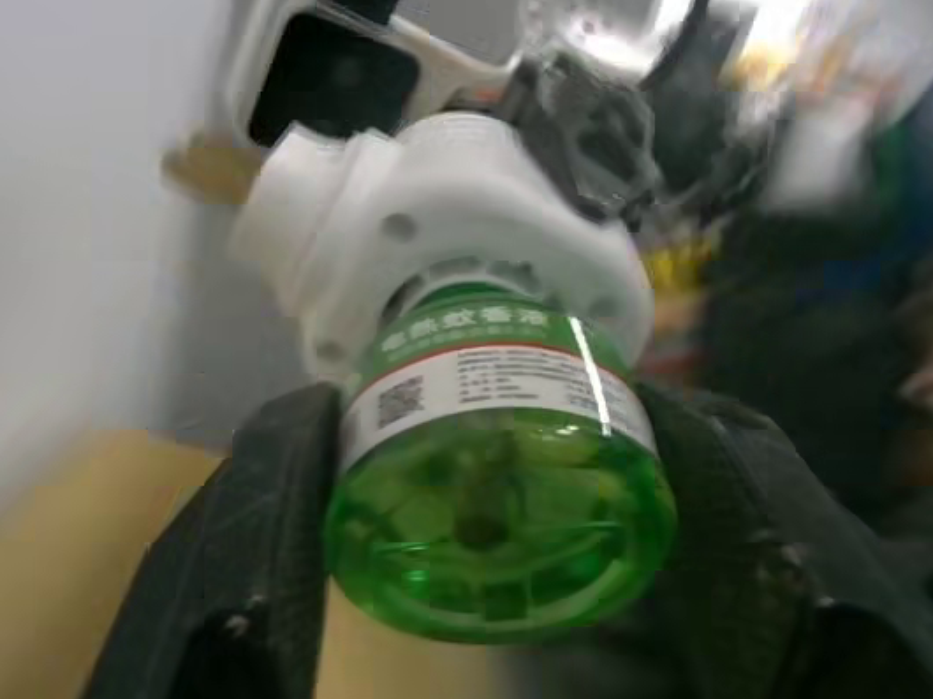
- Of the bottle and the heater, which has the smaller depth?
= bottle
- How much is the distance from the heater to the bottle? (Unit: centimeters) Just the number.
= 4.8
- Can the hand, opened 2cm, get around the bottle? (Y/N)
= N.
